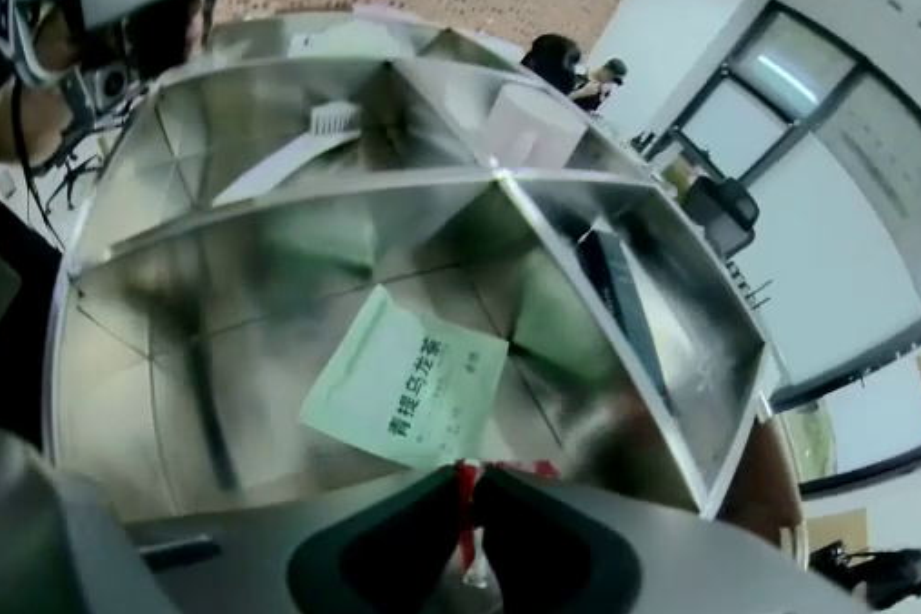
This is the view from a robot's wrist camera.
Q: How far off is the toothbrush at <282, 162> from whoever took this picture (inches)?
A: 6.6
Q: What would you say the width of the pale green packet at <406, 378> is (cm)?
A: 9.0
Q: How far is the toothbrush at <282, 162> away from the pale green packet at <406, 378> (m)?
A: 0.191
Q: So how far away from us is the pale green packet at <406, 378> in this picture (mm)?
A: 140
